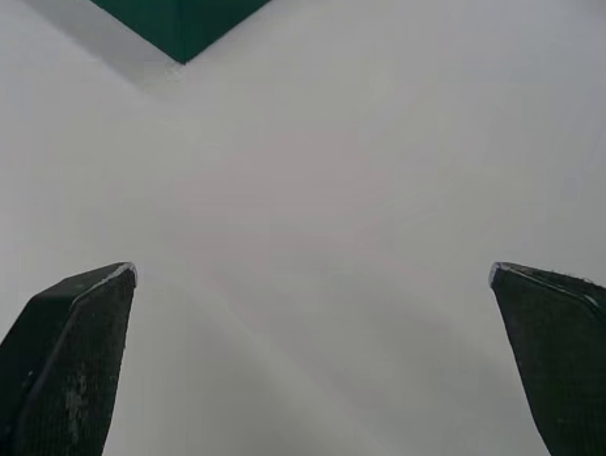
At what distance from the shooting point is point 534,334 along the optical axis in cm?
8.8

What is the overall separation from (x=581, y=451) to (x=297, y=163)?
0.159m

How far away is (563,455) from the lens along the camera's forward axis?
0.079m

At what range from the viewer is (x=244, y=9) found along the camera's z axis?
0.237 metres

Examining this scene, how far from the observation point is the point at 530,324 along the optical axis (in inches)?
3.52

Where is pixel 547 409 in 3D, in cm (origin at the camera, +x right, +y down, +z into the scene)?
(3.9, 2.9, 8.4)

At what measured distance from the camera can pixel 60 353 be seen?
64mm

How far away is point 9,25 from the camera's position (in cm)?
22.8

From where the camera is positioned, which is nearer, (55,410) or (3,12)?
(55,410)

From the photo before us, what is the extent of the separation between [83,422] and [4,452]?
0.68 inches

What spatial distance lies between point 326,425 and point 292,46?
17.5 centimetres

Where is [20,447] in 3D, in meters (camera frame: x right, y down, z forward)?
(-0.031, 0.024, 0.055)

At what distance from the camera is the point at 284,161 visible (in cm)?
21.6

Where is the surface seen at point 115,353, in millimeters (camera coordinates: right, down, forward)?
(-32, 22, 86)

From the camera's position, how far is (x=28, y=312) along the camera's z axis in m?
0.070

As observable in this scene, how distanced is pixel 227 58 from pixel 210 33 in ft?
0.050

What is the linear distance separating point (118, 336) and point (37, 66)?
0.182 meters

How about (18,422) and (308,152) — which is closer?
(18,422)

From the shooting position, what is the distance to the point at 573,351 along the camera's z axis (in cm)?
7.7
